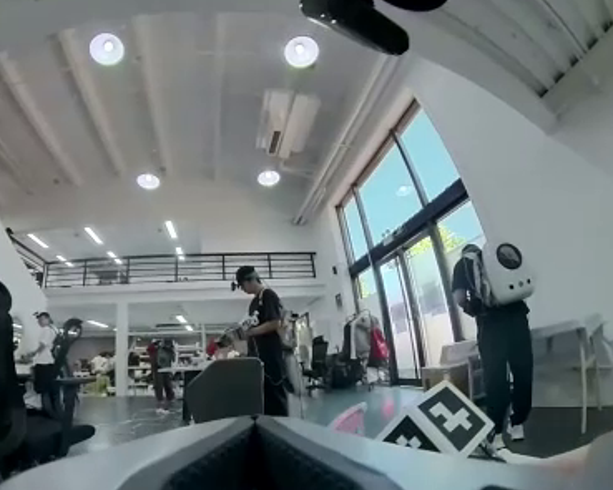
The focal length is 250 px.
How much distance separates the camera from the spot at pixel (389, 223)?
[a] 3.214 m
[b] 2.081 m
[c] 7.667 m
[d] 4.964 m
[d]
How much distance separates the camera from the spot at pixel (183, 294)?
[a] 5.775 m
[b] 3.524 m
[a]
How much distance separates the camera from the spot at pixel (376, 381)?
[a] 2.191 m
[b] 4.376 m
[b]
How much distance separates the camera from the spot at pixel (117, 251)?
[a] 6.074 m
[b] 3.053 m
[a]
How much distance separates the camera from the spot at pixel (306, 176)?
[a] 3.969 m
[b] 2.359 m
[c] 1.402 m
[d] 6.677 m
[d]
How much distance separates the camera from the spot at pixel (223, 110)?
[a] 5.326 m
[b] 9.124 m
[a]
